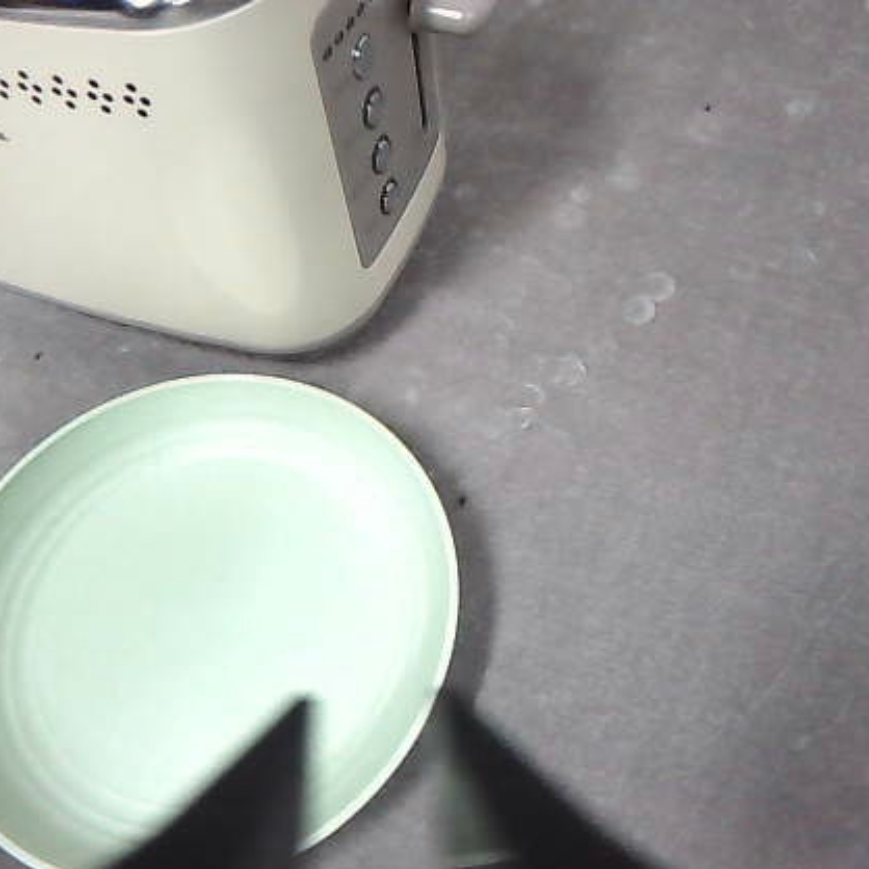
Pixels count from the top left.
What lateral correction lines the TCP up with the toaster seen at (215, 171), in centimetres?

Left by 5.3 centimetres.

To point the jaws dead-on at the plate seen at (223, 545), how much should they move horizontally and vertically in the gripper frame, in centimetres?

Left by 6.0 centimetres, down by 8.2 centimetres.

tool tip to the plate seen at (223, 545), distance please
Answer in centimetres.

25.9 centimetres.

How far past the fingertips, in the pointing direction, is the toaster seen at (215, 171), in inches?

8.9 inches.

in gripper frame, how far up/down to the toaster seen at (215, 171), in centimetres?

Up by 6.0 centimetres.

